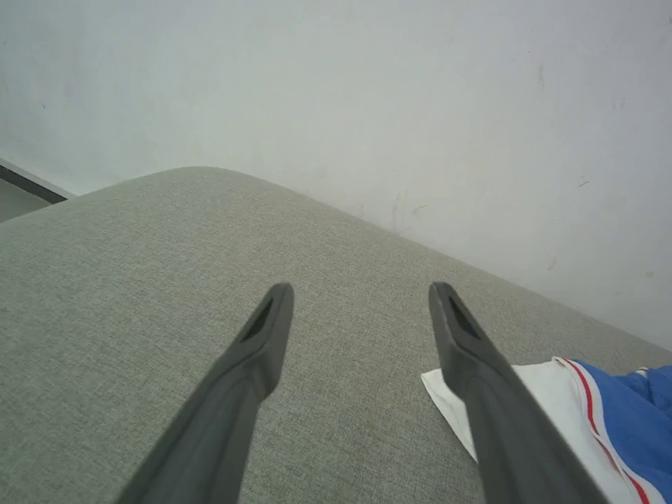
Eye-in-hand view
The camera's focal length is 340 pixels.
the garment located at (635, 434) camera distance (millimetres): 213
sensor-to-point (160, 388) distance (millimetres): 203
point (647, 253) depth value (millimetres): 439
point (334, 54) z distance from camera (millimetres): 506
camera range to point (274, 92) (millimetres): 570
point (158, 227) depth value (millimetres): 334
depth reading for point (196, 80) (millimetres): 618
